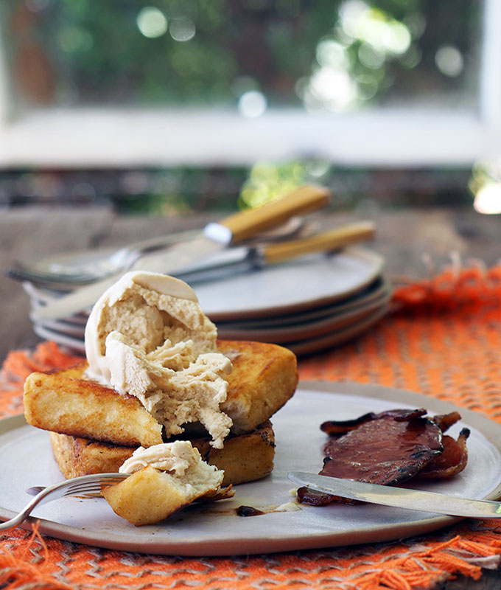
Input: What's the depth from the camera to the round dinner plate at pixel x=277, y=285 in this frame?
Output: Approximately 74.2cm
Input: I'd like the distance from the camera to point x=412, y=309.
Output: Approximately 80.2cm
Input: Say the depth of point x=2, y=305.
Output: Approximately 82.9cm
